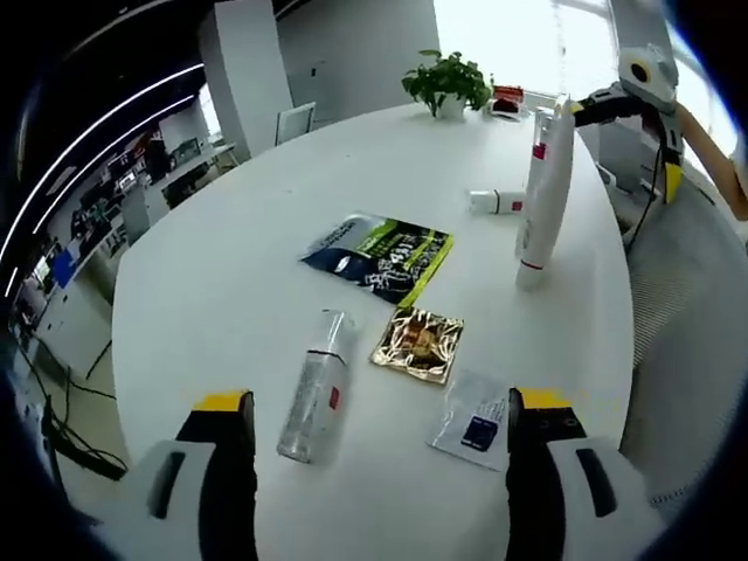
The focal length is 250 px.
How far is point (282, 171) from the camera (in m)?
0.591
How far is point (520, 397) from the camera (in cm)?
8.4
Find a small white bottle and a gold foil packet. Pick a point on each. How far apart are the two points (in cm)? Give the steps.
Small white bottle: at (323, 382), depth ≈ 15.8 cm
Gold foil packet: at (416, 345), depth ≈ 19.7 cm
Offset across the image ≈ 7.2 cm
Depth offset = 19.7 − 15.8 = 3.9 cm
Straight-line distance = √(offset across the image² + depth offset²) = √(7.2² + 3.9²) = 8.2 cm
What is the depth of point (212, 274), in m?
0.311
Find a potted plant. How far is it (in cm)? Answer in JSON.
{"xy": [448, 84], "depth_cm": 71.3}
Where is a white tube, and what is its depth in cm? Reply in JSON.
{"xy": [546, 207], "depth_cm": 15.1}
